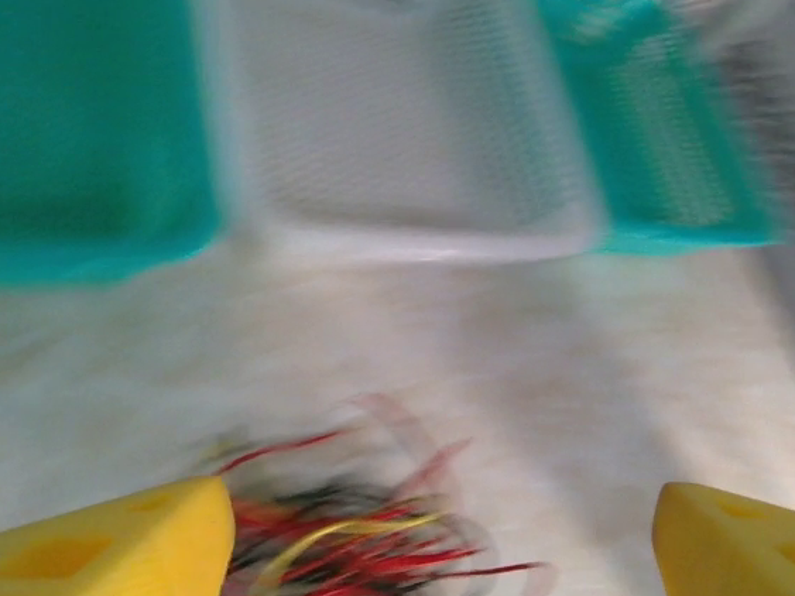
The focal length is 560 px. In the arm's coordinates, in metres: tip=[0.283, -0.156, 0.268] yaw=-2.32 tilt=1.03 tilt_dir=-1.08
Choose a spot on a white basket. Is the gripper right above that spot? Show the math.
White basket: pixel (408, 134)
Spot straight below the gripper: (207, 570)
Error right in the picture ≈ 0.098 m
Error up in the picture ≈ 0.356 m
Picture right, in the arm's axes = (cos(yaw), sin(yaw)) = (cos(-2.32), sin(-2.32)) = (-0.681, -0.732)
Picture up, in the arm's axes = (-sin(yaw), cos(yaw)) = (0.732, -0.681)
Move = error right × picture right + error up × picture up = 0.098 × (-0.681, -0.732) + 0.356 × (0.732, -0.681) = (0.194, -0.314) m
Goal = tip + move = (0.283, -0.156) + (0.194, -0.314) = (0.477, -0.470) m
Distance to move = √(0.194² + (-0.314)²) = 0.369 m
Lined up (within 0.02 m)? 0.369 ≥ 0.02, so no
